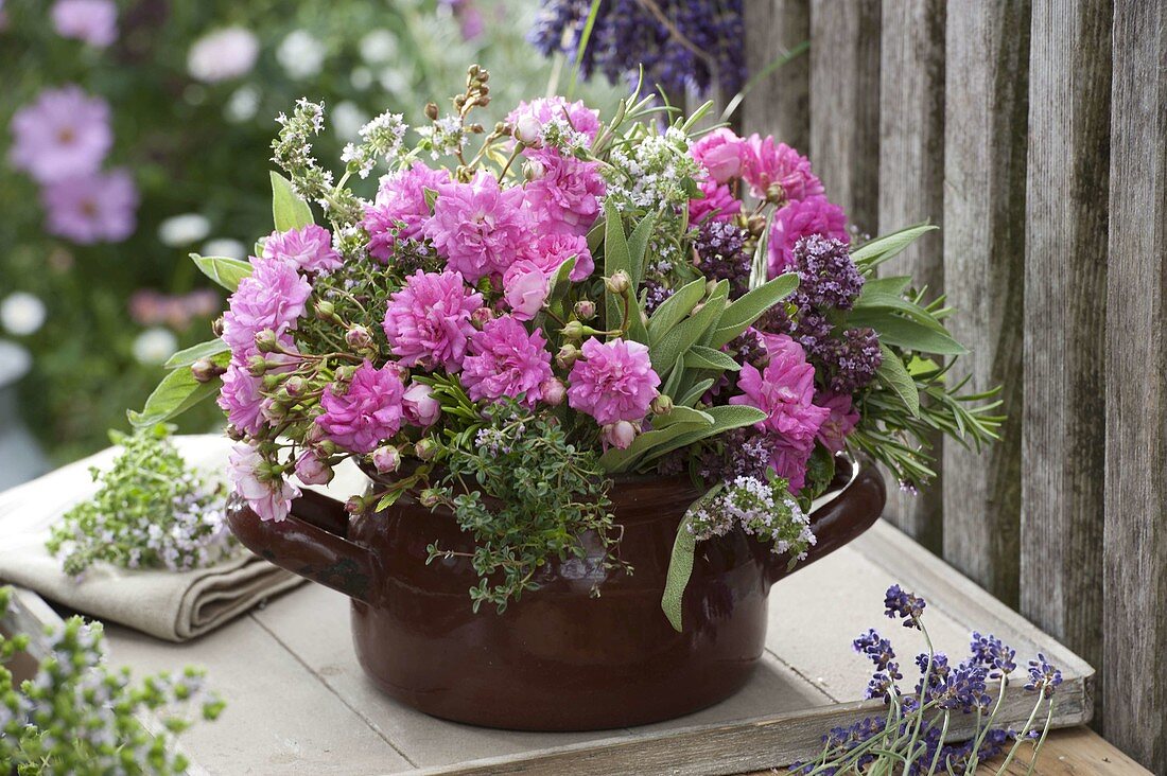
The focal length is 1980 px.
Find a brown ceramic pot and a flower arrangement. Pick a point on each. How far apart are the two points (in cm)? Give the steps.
Brown ceramic pot: at (555, 618), depth ≈ 89.6 cm
Flower arrangement: at (570, 334), depth ≈ 84.9 cm
Difference across the image ≈ 12.8 cm
Depth difference = 89.6 − 84.9 = 4.7 cm
Straight-line distance = √(difference across the image² + depth difference²) = √(12.8² + 4.7²) = 13.6 cm
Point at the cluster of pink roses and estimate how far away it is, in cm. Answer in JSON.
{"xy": [768, 186], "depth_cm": 98.5}
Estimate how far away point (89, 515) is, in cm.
108.4
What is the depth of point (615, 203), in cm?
90.0
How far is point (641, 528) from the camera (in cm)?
89.0
